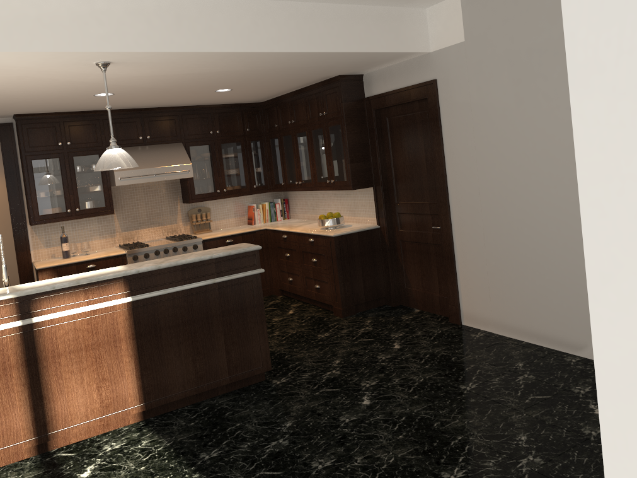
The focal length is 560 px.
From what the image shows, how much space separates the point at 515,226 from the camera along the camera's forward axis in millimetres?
4621

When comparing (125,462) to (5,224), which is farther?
(5,224)

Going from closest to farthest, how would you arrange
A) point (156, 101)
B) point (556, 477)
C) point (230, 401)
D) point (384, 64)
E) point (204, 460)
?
point (556, 477) → point (204, 460) → point (230, 401) → point (384, 64) → point (156, 101)

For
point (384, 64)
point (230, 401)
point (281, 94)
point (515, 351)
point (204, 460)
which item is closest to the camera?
point (204, 460)

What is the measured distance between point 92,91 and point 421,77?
3.13 m

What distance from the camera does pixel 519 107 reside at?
4357 millimetres

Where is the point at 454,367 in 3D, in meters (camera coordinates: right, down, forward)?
(1.05, 0.99, 4.40)

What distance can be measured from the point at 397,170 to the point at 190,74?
2.40 m

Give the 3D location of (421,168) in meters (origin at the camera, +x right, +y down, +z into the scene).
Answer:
(1.05, -0.72, 5.62)

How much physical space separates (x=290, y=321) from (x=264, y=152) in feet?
8.54

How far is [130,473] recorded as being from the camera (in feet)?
11.2

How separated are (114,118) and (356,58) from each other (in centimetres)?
327

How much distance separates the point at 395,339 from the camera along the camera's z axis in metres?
5.19

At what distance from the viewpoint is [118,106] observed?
21.0 feet

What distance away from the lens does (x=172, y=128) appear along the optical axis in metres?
6.99

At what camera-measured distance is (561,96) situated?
13.2 ft

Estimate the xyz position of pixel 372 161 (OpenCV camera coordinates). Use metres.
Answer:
(0.60, -0.86, 6.13)

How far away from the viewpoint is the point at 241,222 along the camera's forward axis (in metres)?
7.87

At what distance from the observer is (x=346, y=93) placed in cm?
593

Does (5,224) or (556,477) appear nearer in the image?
(556,477)

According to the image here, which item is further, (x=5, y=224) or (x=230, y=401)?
(x=5, y=224)

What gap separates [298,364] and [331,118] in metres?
2.76

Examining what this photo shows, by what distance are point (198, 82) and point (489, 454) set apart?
406 cm
